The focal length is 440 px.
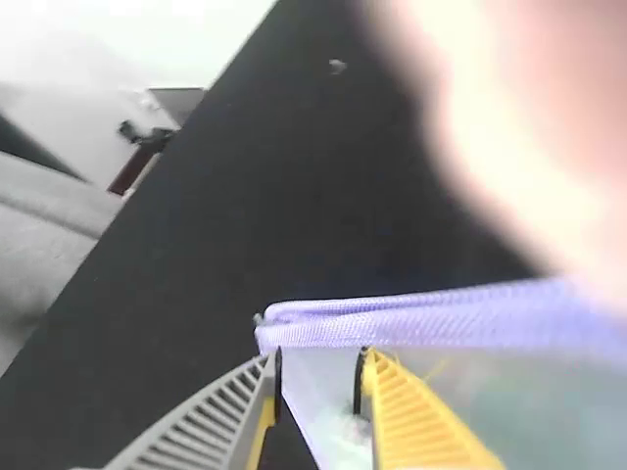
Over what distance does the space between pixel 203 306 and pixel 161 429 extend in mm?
280

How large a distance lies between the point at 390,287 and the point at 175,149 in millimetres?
272

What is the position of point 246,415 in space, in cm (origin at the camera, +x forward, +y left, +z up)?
(9.0, 1.1, -3.7)

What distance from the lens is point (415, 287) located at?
0.938 feet

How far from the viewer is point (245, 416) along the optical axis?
0.089 m

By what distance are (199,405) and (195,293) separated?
28.3cm

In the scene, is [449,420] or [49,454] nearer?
[449,420]

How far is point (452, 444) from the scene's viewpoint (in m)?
0.079

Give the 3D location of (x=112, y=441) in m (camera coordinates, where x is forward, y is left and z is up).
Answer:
(0.348, 0.148, -0.164)

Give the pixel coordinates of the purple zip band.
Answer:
(442, 312)

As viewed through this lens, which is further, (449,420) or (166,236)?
(166,236)

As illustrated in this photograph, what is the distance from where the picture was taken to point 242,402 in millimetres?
94

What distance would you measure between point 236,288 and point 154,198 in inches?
5.88

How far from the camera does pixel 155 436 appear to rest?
0.267 feet

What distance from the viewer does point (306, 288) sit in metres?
0.322

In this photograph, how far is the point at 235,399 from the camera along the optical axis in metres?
0.095

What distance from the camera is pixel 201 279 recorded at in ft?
1.211
